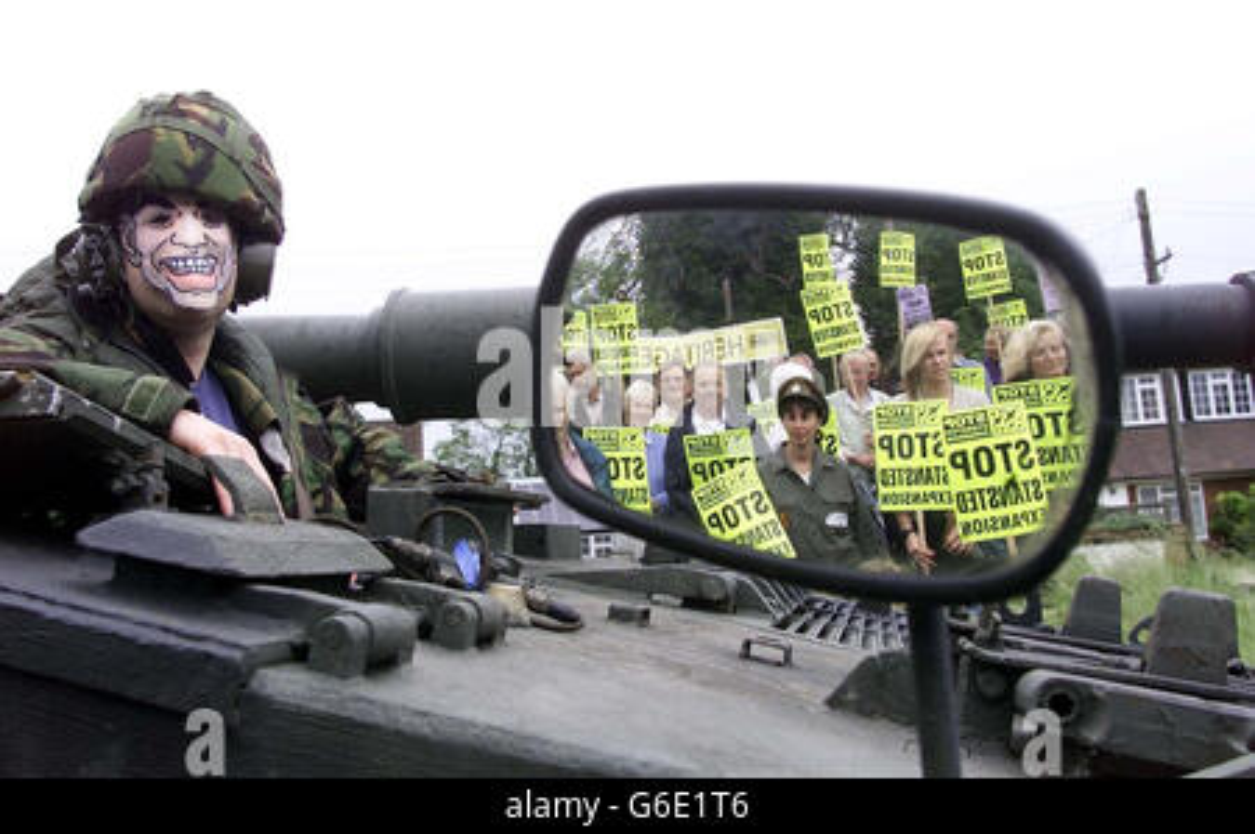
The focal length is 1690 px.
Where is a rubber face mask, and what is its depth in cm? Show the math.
Pixel: (182, 252)
Endpoints: (135, 213), (227, 291)
Size in the image = √((227 - 135)² + (291 - 213)²) = 121 px
True size ≈ 17.5 cm
Depth = focal length · true size / size in the image = 1690 · 17.5 / 121 = 244.4 cm
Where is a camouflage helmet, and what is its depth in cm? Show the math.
Pixel: (188, 163)
Endpoints: (101, 149), (277, 179)
Size in the image = √((277 - 101)² + (179 - 149)²) = 179 px
True size ≈ 26.8 cm
Depth = focal length · true size / size in the image = 1690 · 26.8 / 179 = 253.0 cm
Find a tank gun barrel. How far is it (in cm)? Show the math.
Pixel: (400, 350)
Endpoints: (277, 361), (528, 330)
Size in the image = √((528 - 277)² + (361 - 330)²) = 253 px
True size ≈ 53.5 cm
Depth = focal length · true size / size in the image = 1690 · 53.5 / 253 = 357.4 cm
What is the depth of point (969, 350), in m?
1.42
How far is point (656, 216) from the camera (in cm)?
152.5
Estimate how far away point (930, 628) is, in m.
1.41
